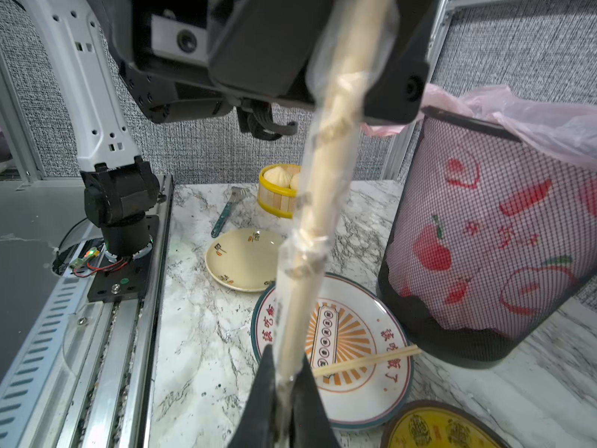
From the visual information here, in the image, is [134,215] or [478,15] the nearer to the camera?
[134,215]

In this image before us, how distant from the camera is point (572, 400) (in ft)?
1.090

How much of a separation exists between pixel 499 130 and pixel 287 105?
221 millimetres

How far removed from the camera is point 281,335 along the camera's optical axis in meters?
0.063

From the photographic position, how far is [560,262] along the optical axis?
0.826ft

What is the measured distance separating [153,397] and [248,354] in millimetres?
104

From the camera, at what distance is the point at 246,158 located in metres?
0.738

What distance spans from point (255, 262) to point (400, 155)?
0.649m

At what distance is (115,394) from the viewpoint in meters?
0.248

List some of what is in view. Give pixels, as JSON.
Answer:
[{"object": "chopsticks", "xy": [322, 201]}]

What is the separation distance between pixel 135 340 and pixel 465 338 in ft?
1.341

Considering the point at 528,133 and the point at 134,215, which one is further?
the point at 134,215

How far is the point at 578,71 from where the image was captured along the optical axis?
19.75 inches

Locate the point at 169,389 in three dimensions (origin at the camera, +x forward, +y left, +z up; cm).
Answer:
(26.2, 13.8, -16.4)

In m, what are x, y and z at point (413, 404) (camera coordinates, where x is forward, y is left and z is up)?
(0.277, -0.120, -0.178)

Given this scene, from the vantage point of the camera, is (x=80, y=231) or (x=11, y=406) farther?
(x=80, y=231)

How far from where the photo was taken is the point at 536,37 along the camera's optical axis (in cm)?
55.4

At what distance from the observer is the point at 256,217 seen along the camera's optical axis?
57.1 cm
